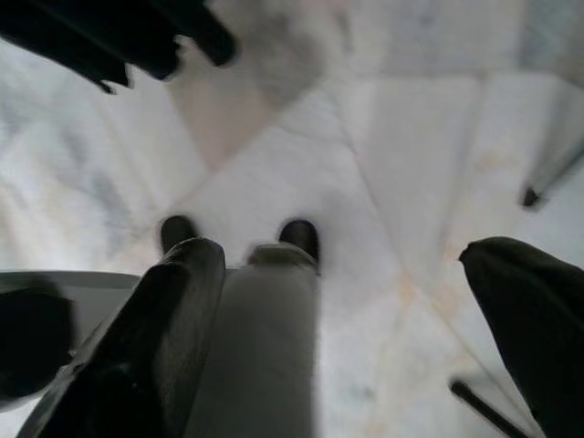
[INFO] the point at (66, 312) vs the marble floor located at (392, 147) closest: The point at (66, 312)
[INFO] measured depth of the point at (393, 386): 61.9 cm
[INFO] range the marble floor located at (392, 147) to the point at (272, 32): 25.4 cm
[INFO] the point at (385, 28) depth estimate: 54.5 cm
[INFO] more distant of the point at (512, 254) / the point at (272, 32): The point at (272, 32)
[INFO] Euclidean distance the point at (66, 312) to the point at (512, 254): 34.5 cm
[INFO] Euclidean distance the point at (275, 73) to the point at (393, 386): 54.8 cm
[INFO] real distance the point at (422, 386) to the point at (385, 28): 57.5 cm
